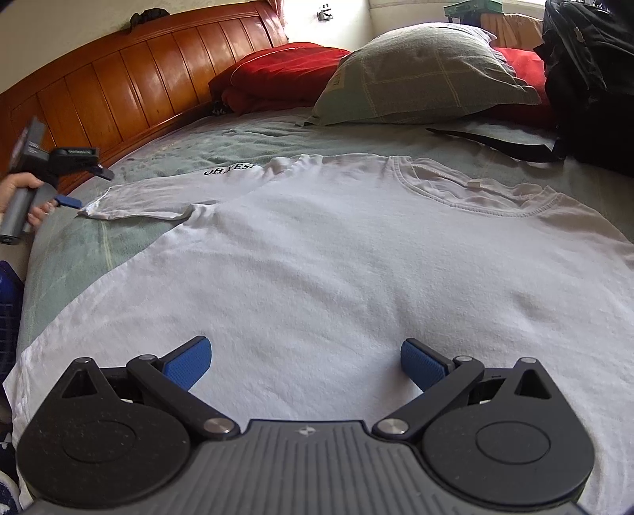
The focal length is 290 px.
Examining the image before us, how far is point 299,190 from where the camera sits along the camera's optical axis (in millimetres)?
307

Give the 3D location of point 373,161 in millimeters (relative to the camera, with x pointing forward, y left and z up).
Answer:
(337, -81, 136)

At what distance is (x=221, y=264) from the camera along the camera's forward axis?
0.232 metres

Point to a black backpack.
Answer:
(591, 79)

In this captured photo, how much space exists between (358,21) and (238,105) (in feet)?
5.745

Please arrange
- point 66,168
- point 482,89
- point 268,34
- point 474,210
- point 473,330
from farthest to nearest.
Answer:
point 268,34 → point 482,89 → point 66,168 → point 474,210 → point 473,330

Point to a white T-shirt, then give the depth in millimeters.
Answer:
(337, 269), 198 millimeters

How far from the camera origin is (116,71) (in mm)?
769

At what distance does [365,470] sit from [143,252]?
29.8 centimetres

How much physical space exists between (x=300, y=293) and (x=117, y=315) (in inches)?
6.27

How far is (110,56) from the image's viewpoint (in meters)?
0.722

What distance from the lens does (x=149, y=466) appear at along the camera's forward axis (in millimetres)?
41

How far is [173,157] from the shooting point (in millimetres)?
614

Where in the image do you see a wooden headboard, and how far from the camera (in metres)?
(119,79), 0.791 metres

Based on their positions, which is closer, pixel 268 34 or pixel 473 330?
pixel 473 330

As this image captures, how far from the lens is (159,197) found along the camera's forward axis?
1.300 feet

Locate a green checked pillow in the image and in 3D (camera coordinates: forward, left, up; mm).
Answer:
[428, 75], at (393, -210, 338)

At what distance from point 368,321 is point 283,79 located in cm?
81.4

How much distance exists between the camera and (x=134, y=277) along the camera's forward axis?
24.8cm

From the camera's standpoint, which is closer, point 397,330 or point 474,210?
point 397,330

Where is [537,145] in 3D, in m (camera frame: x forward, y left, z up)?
(0.269, -0.299, 0.165)

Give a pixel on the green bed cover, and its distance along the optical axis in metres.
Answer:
(277,135), 0.546 metres
